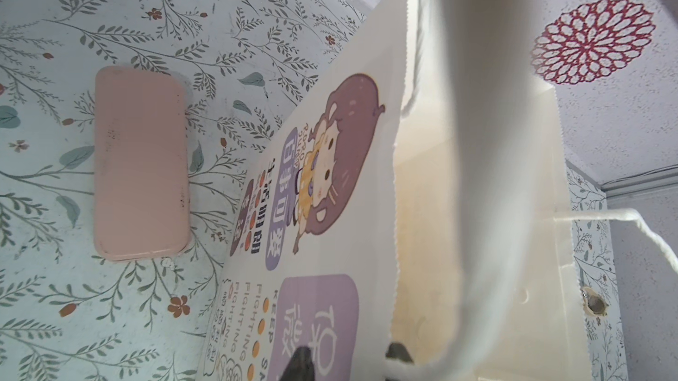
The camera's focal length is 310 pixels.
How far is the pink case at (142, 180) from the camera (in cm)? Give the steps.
Actual size: about 16.3 cm
Edges: (142, 70), (142, 258)
Apparent size = 258 - 70 = 188 px
Depth = focal length * actual size / apparent size = 310 * 16.3 / 188 = 26.9 cm
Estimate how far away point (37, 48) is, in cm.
28.3
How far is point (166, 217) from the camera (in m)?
0.28
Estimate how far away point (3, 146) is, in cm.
25.5
